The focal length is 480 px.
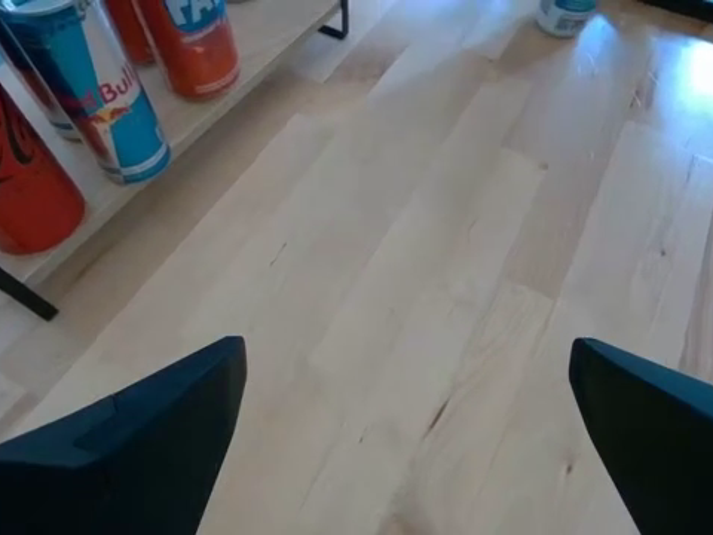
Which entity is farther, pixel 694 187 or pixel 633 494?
pixel 694 187

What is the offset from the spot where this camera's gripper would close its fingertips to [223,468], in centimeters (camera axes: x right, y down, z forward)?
(-9.6, 10.7, 19.4)

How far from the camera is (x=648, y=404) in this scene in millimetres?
80

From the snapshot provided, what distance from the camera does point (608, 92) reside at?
0.483 metres

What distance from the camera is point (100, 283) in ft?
1.214

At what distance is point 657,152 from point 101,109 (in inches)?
18.18

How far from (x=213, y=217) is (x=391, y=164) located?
162mm

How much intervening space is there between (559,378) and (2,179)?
0.370 meters

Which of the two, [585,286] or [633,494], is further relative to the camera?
[585,286]

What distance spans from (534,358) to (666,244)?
16.1 centimetres

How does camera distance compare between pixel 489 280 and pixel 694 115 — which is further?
pixel 694 115

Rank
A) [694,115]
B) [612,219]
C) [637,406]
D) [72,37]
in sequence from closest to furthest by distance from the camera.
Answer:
1. [637,406]
2. [72,37]
3. [612,219]
4. [694,115]

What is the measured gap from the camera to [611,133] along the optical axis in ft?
1.489

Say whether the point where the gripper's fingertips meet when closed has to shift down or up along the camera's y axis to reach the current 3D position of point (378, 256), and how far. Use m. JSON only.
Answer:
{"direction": "up", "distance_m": 0.029}

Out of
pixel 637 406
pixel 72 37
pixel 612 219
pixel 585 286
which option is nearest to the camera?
pixel 637 406

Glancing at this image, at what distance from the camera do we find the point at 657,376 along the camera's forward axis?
82 mm

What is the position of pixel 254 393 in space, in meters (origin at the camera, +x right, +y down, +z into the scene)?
(-0.069, 0.086, 0.328)

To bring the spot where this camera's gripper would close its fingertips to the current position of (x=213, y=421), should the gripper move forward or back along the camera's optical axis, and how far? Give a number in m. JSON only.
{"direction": "back", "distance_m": 0.021}

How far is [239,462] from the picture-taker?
30.5cm

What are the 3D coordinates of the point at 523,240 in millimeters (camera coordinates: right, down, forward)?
(137, -23, 392)

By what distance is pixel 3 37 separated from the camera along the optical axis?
29.6cm

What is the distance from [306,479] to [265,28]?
40.0 cm

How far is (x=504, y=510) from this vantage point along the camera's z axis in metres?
0.291

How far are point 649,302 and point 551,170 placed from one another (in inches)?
5.55

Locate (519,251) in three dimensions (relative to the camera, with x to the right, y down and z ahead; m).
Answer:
(0.131, -0.013, 0.386)

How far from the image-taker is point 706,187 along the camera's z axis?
1.381 ft

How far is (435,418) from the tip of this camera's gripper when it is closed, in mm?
229
